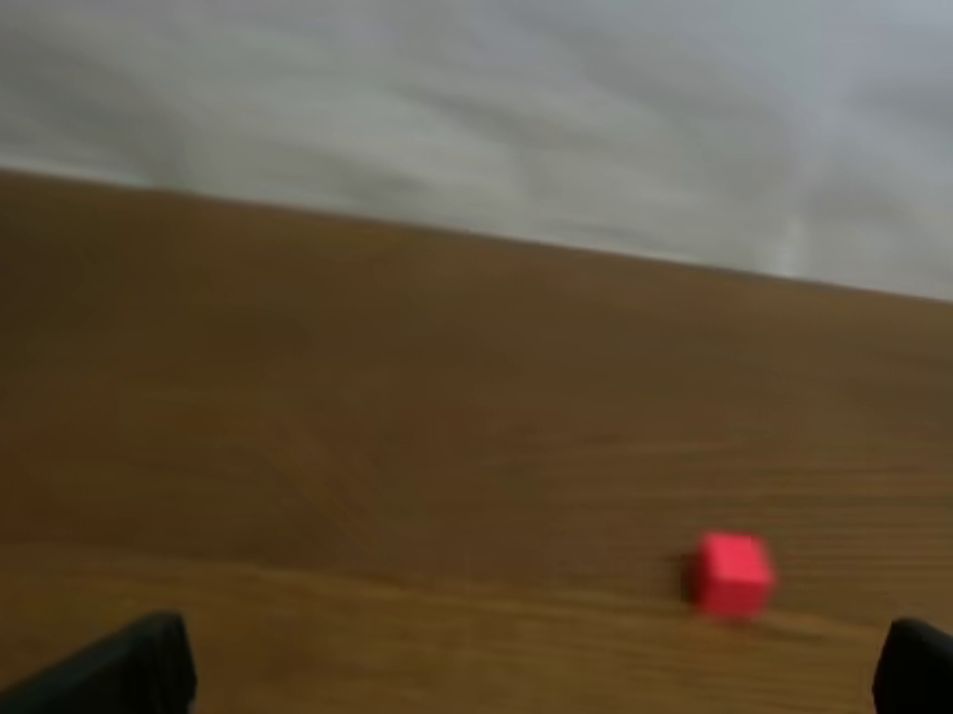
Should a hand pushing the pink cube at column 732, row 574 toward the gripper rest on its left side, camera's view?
No
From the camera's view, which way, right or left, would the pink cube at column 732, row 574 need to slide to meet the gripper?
Left
